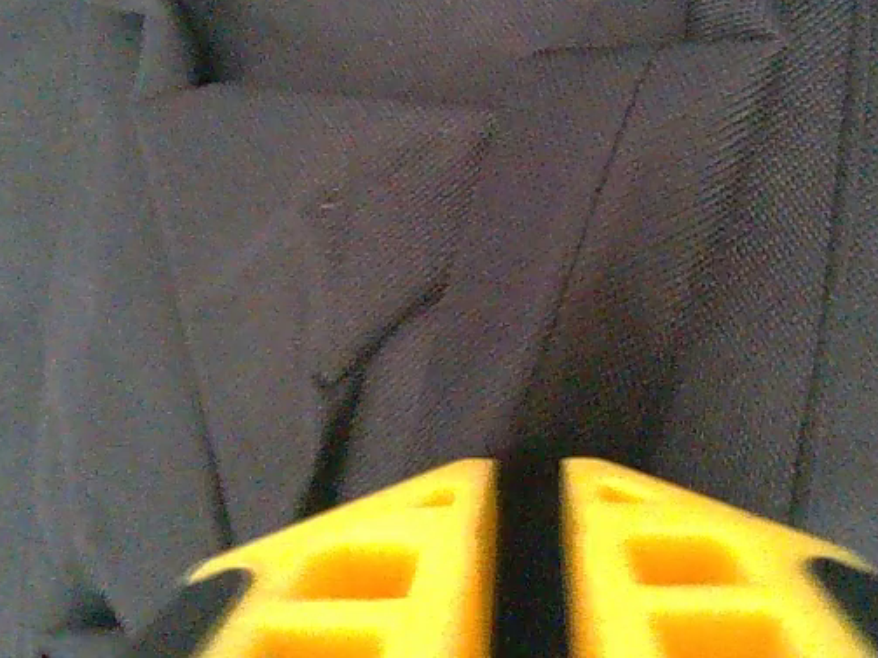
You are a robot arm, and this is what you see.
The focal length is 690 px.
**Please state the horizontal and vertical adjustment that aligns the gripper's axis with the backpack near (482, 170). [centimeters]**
0.7 centimeters to the left, then 3.5 centimeters up.

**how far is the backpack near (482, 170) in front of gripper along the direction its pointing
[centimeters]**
2.9 centimeters.

